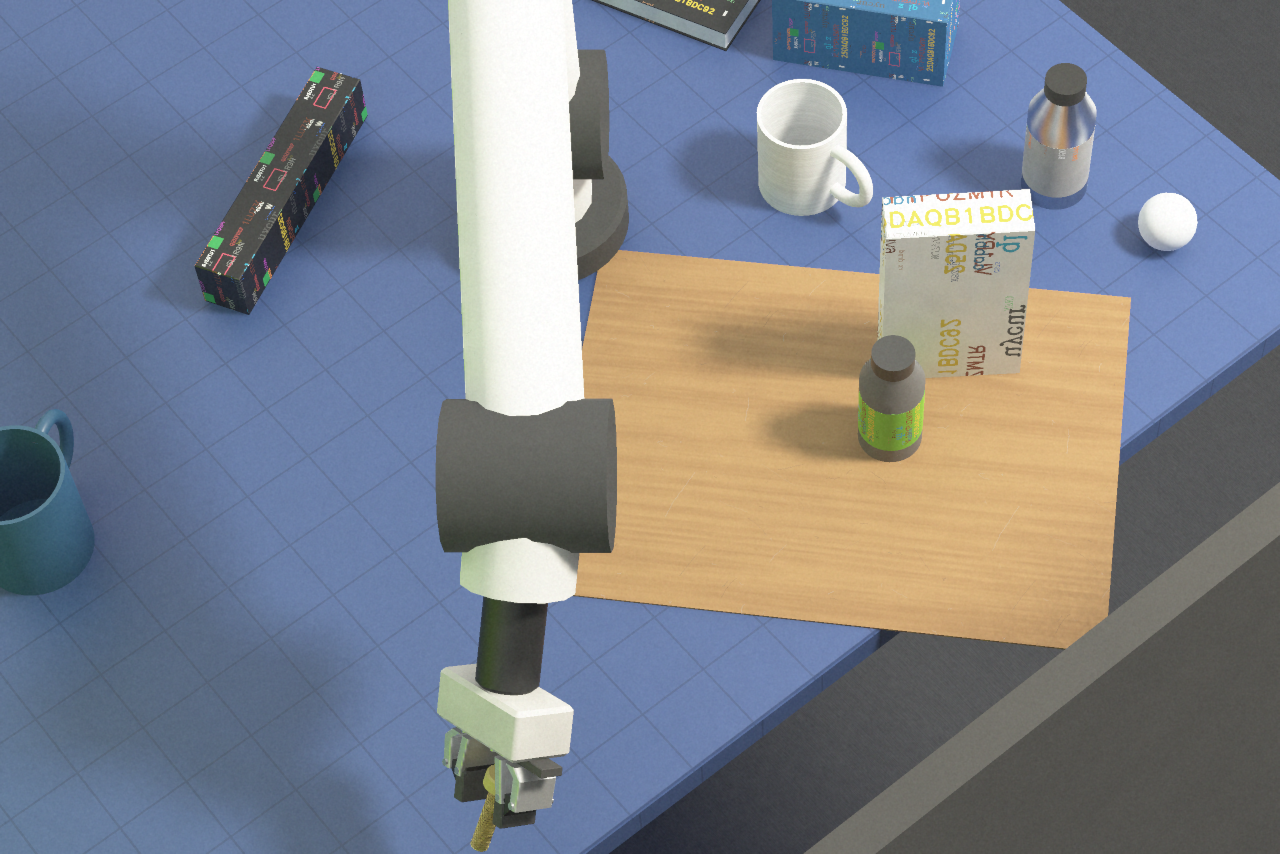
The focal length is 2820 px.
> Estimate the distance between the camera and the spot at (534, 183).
1.72 meters.
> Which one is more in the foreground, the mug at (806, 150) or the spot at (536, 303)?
The spot at (536, 303).
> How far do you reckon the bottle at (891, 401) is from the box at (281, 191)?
0.50 meters.
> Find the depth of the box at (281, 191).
2.11 meters.
